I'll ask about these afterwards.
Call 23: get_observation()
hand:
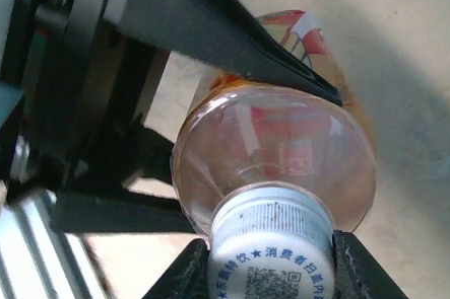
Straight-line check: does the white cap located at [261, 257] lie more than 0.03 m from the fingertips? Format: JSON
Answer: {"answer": false}
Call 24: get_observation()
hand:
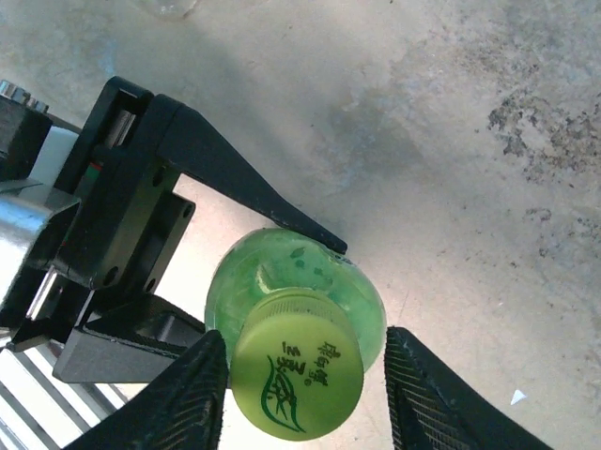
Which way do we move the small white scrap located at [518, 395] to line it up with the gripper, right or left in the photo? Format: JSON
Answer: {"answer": "left"}
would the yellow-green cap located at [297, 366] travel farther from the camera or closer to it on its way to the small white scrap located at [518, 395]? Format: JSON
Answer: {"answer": "farther"}
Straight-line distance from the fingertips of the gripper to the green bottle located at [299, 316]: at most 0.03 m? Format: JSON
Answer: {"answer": true}
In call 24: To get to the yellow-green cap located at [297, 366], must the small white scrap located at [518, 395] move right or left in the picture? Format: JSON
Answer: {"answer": "left"}
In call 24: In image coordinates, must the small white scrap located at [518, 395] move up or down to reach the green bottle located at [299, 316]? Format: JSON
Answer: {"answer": "up"}
